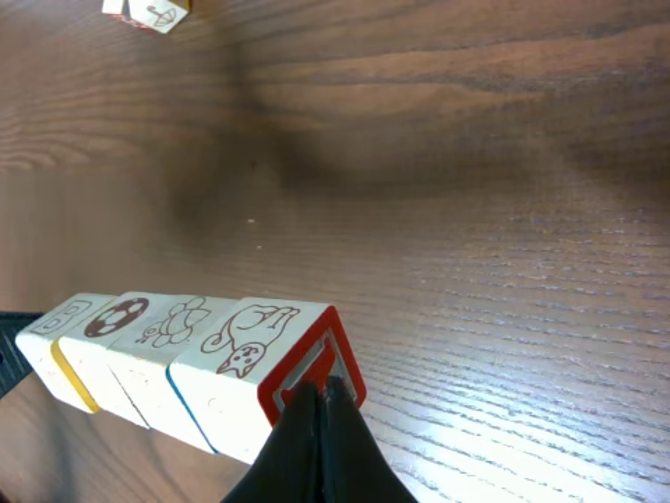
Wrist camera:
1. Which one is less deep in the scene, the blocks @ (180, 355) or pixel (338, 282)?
the blocks @ (180, 355)
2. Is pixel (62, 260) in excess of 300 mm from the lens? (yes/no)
yes
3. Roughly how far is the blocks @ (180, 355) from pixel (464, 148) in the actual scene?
149 mm
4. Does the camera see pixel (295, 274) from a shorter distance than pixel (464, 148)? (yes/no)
no
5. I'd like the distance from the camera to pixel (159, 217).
331 mm
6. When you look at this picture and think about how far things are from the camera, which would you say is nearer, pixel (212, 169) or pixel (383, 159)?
pixel (383, 159)
